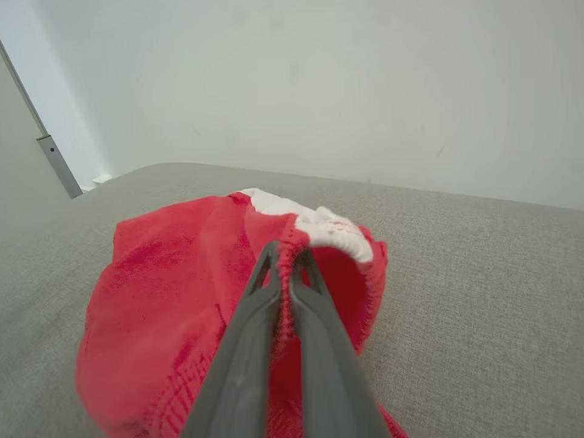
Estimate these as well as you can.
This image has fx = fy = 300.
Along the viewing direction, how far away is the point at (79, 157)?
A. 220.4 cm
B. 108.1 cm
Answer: B
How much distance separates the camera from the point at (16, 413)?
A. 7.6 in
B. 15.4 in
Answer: A
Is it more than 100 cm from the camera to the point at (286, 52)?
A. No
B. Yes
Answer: A
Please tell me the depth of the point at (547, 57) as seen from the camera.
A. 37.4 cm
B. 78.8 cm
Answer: A
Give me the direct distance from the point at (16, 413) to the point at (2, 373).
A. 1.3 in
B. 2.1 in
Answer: B
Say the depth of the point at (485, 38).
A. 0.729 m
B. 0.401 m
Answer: B
